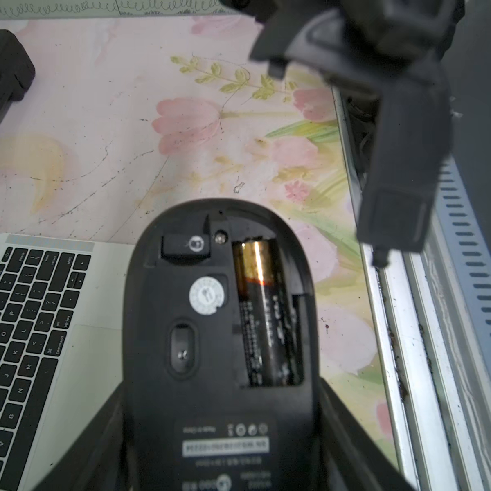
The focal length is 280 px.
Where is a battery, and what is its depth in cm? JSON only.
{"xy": [267, 329], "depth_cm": 8.1}
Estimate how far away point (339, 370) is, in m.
0.255
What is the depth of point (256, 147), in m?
0.369
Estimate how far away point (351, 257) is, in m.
0.301
